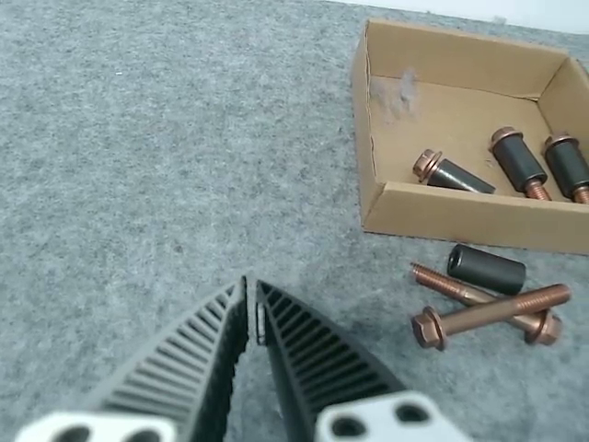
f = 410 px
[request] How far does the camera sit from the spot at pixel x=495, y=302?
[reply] 19.0 centimetres
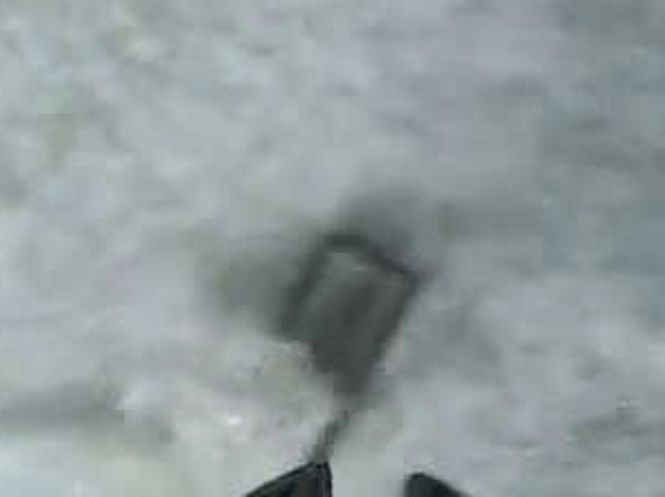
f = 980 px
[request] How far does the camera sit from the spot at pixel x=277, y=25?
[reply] 16.1 centimetres
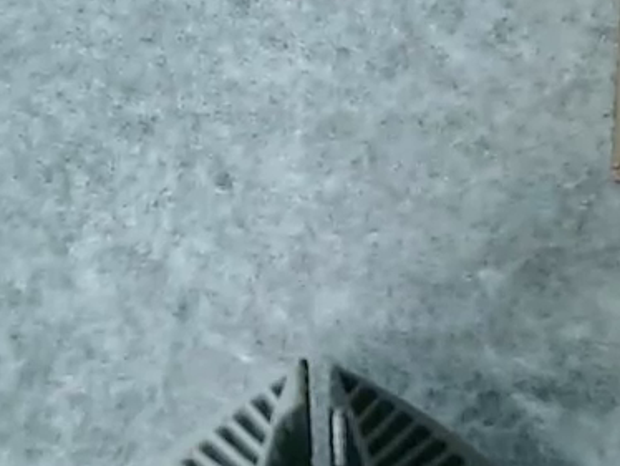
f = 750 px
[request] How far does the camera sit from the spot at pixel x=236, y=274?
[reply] 16.8 centimetres
